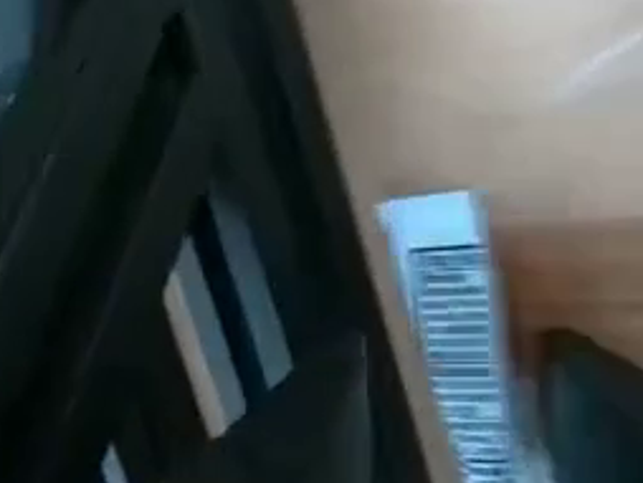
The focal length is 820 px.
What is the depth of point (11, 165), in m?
0.081
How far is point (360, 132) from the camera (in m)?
0.107
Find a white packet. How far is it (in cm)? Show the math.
Pixel: (459, 357)
Edges: (438, 417), (527, 393)
Apparent span = √((527 - 438)² + (417 - 393)²) = 92 px
Real span ≈ 1.2 cm
Depth = focal length · real span / apparent span = 820 · 1.2 / 92 = 10.7 cm
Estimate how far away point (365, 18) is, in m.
0.102
